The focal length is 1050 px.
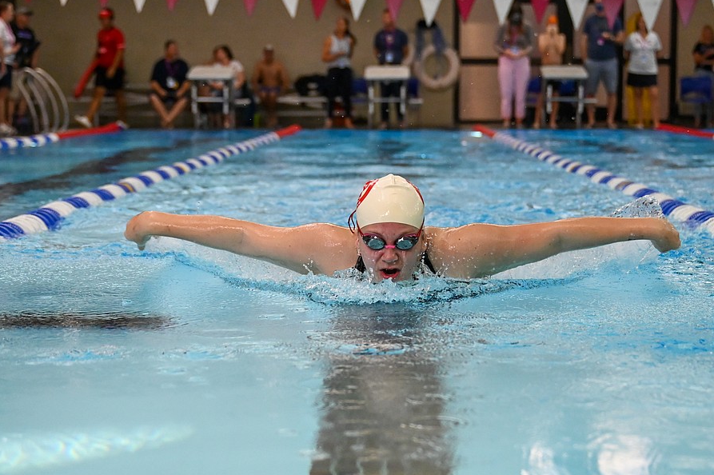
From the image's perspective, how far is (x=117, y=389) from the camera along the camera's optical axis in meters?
2.84

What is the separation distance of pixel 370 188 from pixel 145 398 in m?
1.42

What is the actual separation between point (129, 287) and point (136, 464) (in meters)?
2.03

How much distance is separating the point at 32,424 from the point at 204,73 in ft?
45.2

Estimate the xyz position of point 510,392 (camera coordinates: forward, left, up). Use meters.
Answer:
(2.77, -0.41, -0.41)

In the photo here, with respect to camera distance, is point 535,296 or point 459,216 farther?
point 459,216

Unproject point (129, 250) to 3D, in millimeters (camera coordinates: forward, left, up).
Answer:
(5119, 1110, -64)

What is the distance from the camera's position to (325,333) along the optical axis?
345cm

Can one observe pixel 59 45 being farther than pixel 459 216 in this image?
Yes

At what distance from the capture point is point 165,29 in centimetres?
1916

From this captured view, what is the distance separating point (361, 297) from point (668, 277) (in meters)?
1.35

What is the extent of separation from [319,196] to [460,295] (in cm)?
374

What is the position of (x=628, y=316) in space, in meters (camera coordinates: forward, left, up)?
(3.66, -0.96, -0.28)

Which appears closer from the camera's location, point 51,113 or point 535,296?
point 535,296

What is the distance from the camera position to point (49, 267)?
4.69 metres

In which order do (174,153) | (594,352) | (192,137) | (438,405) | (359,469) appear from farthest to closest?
(192,137) > (174,153) > (594,352) > (438,405) > (359,469)

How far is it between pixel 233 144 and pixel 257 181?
434 cm

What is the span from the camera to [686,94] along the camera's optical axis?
55.4 ft

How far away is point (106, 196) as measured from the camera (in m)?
7.16

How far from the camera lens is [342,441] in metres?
2.41

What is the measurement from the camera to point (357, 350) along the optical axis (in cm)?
321

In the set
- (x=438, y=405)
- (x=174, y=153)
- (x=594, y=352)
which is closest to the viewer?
(x=438, y=405)

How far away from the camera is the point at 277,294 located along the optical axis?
4096mm
